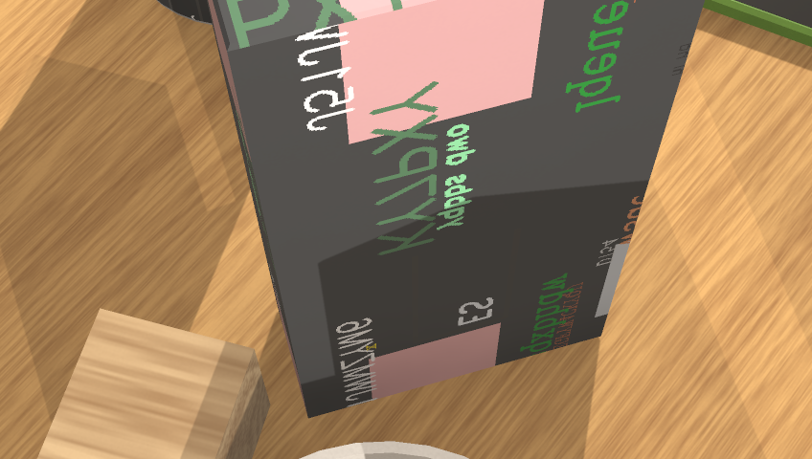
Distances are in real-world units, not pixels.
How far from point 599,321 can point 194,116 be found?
14.4 centimetres

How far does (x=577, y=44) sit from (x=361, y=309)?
10.2 cm

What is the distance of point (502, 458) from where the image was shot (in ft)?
1.237

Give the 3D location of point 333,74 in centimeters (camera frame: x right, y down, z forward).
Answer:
(-1.3, -2.7, 23.6)

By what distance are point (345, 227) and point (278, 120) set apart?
0.160 ft

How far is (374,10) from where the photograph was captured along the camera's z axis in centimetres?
22.4

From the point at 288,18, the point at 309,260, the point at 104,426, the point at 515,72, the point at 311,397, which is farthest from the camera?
the point at 311,397

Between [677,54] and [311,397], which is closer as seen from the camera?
[677,54]

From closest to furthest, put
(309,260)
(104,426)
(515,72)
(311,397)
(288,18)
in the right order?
(288,18)
(515,72)
(309,260)
(104,426)
(311,397)

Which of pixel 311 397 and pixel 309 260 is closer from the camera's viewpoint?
pixel 309 260

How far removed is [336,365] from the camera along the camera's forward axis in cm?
35.4

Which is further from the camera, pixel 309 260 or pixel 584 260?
pixel 584 260

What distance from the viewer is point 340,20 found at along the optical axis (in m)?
0.223

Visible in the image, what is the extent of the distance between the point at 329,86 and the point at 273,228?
49mm

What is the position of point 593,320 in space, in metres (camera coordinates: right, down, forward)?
(0.052, 0.026, 0.380)

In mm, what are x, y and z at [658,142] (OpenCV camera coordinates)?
(55, -19, 295)

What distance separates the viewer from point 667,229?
1.342 feet

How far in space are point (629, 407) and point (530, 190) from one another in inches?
4.35

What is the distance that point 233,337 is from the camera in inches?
15.53

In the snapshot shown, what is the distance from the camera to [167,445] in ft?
1.101

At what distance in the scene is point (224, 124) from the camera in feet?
1.402

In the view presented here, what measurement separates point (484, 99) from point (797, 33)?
0.695ft

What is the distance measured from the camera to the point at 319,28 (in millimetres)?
223
